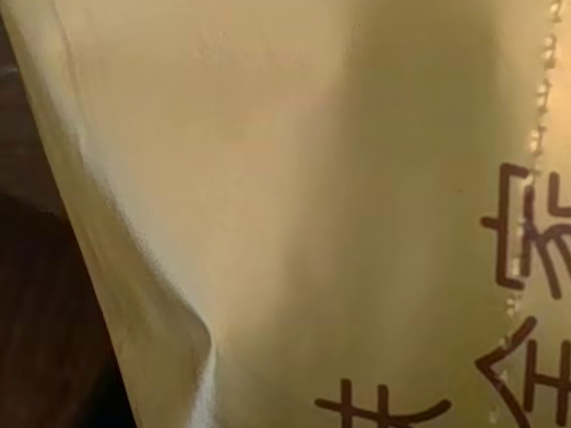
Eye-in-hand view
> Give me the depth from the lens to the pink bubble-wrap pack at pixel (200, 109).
I don't see a pink bubble-wrap pack.
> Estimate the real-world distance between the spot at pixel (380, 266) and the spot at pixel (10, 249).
5.0 inches.
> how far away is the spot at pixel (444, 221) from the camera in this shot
2.4 inches.
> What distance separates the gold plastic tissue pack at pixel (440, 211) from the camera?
2.4 inches.
